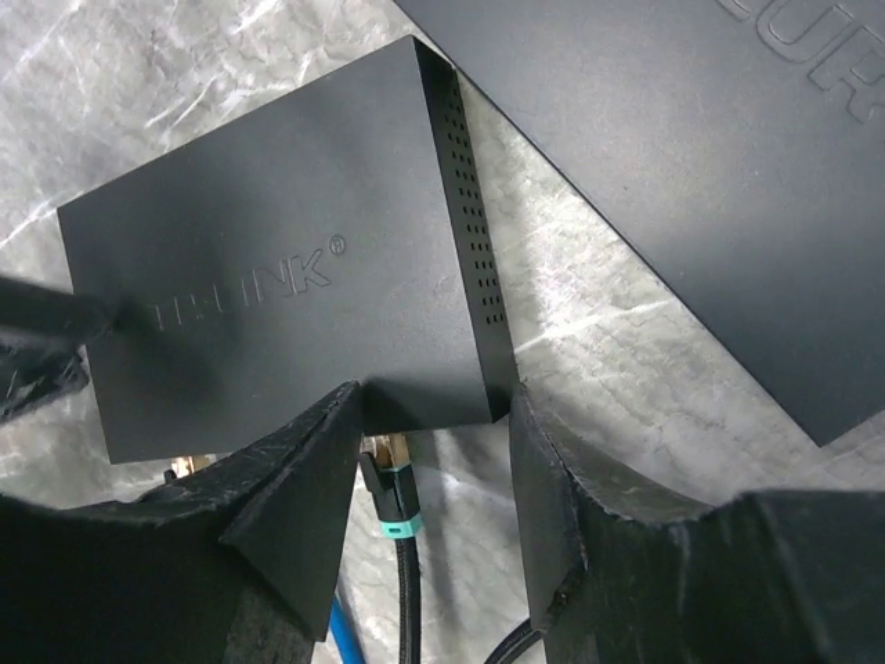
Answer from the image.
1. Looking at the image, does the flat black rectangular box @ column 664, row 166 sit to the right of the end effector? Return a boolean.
true
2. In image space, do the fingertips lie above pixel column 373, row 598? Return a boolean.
true
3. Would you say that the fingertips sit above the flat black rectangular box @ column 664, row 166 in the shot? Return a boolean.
false
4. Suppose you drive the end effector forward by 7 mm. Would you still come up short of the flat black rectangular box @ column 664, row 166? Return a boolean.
true
